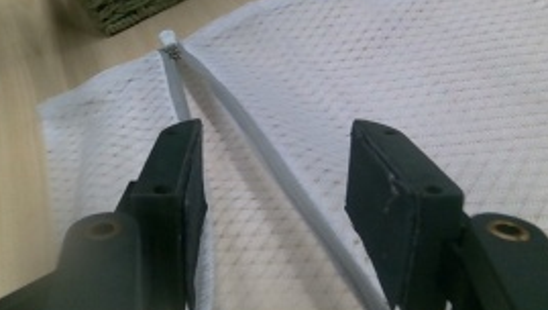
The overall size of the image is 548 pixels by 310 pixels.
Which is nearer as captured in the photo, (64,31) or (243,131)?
(243,131)

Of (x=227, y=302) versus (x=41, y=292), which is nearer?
(x=41, y=292)

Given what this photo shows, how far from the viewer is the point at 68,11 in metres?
0.332

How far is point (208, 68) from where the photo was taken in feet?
0.833

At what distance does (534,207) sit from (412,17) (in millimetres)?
122

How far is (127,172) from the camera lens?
21.8 centimetres

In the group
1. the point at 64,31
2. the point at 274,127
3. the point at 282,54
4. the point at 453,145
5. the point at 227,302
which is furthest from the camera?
the point at 64,31

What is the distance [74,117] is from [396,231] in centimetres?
22.2

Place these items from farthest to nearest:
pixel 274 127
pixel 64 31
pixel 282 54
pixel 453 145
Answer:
pixel 64 31, pixel 282 54, pixel 274 127, pixel 453 145

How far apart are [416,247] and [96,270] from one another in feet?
0.164

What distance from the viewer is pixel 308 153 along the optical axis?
0.212m

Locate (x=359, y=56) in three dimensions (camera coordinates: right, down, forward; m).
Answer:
(0.046, -0.054, 0.241)

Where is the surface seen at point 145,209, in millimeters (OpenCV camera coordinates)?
(-21, 9, 72)

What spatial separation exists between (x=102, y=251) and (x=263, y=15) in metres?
0.229

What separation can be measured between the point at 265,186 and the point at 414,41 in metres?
0.113

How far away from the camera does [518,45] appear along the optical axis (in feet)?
0.735

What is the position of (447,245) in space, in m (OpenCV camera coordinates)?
(0.028, 0.014, 0.075)

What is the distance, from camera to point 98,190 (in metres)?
0.218

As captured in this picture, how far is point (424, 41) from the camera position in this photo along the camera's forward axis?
0.237 metres

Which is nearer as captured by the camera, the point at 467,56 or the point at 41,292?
the point at 41,292

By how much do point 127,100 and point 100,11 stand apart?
0.088m

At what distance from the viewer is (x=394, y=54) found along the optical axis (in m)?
0.237

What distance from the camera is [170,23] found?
29.6cm
